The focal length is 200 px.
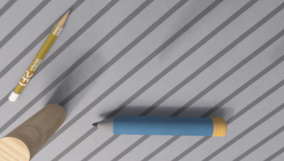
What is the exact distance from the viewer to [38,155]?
216mm

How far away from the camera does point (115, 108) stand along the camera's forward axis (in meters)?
0.206

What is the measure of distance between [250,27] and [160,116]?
0.119 meters

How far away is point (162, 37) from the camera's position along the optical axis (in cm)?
19.1

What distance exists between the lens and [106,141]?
0.213 meters

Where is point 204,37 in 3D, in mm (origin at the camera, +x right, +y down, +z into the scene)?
(58, -40, 192)

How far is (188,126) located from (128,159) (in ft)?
0.250

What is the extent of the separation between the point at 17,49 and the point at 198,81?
0.178 m

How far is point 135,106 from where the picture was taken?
0.205m

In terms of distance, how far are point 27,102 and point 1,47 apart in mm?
58

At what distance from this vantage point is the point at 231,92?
203mm

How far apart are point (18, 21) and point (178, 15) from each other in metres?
0.149

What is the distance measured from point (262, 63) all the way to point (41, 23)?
21.2 cm

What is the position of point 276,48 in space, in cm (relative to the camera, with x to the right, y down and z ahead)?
(12.6, -3.0, 19.5)

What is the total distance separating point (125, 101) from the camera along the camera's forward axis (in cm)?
20.4

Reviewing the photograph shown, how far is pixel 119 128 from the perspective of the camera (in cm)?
19.1

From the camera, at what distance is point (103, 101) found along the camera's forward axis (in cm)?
20.4

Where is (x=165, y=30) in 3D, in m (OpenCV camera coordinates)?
(0.021, -0.047, 0.190)
